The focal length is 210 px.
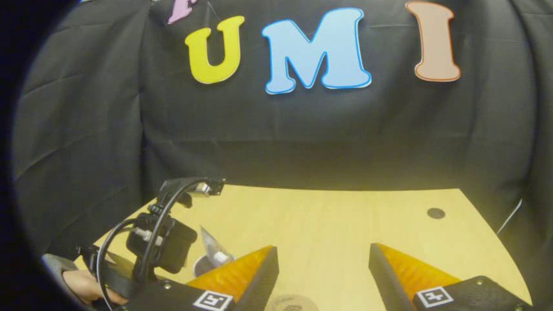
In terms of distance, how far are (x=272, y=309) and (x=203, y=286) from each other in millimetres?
251

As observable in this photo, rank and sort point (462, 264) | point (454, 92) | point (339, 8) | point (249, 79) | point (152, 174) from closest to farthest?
point (462, 264) < point (454, 92) < point (339, 8) < point (249, 79) < point (152, 174)

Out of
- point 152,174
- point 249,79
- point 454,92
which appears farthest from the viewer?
point 152,174

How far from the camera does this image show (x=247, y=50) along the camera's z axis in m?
0.658

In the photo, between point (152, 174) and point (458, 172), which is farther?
point (152, 174)

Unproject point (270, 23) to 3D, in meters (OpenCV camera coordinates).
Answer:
(-0.051, -0.511, 0.581)

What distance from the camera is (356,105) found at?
547 mm

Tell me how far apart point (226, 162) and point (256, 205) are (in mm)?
308

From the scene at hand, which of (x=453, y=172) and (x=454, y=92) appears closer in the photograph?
(x=454, y=92)

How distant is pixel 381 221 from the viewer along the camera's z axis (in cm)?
44.0

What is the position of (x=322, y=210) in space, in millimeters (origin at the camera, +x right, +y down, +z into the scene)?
(124, 173, 547)

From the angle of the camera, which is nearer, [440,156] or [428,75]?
[428,75]

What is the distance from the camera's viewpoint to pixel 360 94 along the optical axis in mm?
529

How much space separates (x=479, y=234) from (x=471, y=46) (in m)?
0.582

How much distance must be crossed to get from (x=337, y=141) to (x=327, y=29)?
0.401 metres

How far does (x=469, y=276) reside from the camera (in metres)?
0.183

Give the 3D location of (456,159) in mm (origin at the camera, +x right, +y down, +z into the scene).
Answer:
(536, 11, 450)

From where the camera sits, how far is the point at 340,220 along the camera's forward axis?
1.583 feet

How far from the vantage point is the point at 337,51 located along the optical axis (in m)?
0.511

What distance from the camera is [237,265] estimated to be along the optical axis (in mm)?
115

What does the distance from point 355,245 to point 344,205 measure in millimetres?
186

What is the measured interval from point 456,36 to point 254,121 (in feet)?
2.431

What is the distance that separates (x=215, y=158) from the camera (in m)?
0.873
